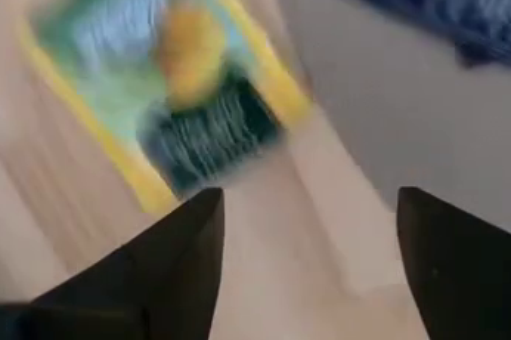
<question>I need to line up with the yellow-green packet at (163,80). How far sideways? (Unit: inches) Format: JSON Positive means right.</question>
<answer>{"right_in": -1.7}</answer>
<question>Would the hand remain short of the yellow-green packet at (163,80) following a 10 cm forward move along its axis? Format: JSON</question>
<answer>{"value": false}</answer>
